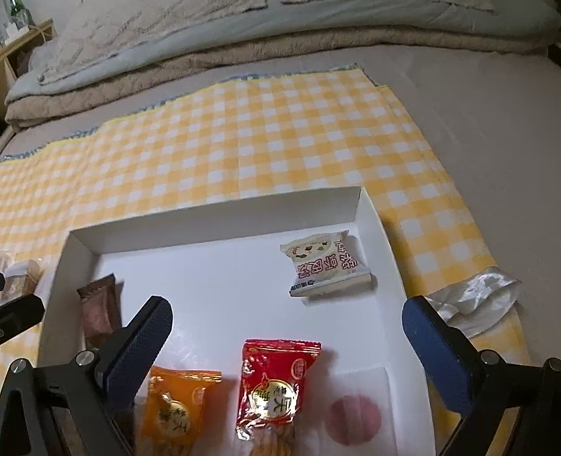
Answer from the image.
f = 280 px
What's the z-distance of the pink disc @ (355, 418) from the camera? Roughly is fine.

Approximately 0.16 m

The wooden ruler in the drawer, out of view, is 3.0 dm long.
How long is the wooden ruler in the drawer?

3.0 dm

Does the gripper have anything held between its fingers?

No, nothing is held between them

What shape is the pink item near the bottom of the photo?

Round, like a disc

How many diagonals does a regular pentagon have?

A regular pentagon has five diagonals.

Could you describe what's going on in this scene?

A white, shallow, open container sits on a yellow-and-white checked cloth, with several small shiny packets and a pink round item in it. Two black gripper fingers reach in from the lower corners, and a crumpled piece of clear plastic lies on the cloth to the right. Grey fabric fills the background.

